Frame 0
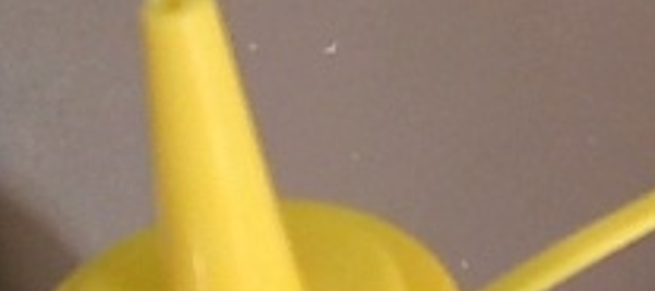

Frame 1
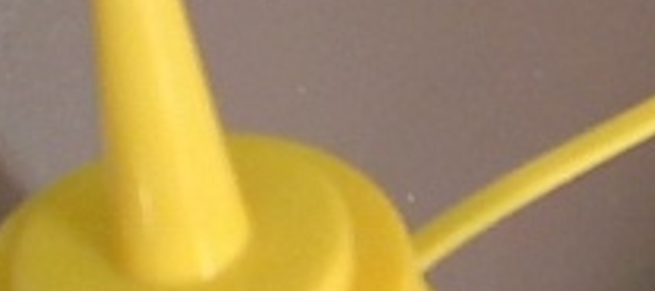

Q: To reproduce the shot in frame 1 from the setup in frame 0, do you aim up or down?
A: Down.
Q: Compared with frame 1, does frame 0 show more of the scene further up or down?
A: Up.
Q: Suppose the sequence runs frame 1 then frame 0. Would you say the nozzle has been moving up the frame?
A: No.
